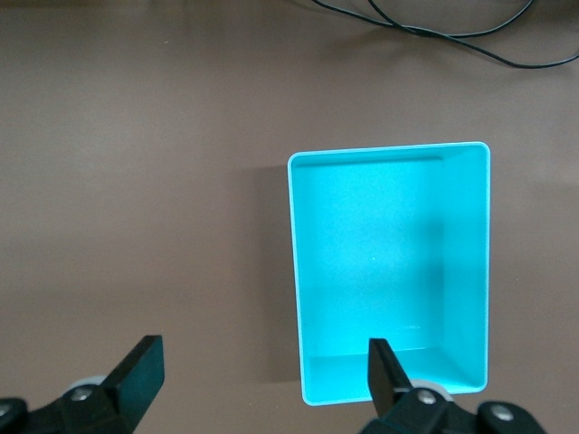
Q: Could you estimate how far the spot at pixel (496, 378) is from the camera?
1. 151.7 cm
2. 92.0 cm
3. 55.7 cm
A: 3. 55.7 cm
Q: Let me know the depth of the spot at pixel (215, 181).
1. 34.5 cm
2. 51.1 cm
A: 2. 51.1 cm
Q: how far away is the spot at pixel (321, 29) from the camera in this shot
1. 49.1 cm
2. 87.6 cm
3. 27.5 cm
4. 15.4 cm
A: 1. 49.1 cm
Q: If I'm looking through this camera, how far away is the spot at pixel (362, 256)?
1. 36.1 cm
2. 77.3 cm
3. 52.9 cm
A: 3. 52.9 cm
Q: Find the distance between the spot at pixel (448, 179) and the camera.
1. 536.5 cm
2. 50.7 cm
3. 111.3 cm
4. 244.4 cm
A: 2. 50.7 cm
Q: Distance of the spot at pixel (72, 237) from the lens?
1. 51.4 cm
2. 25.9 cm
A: 1. 51.4 cm
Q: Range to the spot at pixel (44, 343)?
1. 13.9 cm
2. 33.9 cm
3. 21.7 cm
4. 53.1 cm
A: 4. 53.1 cm
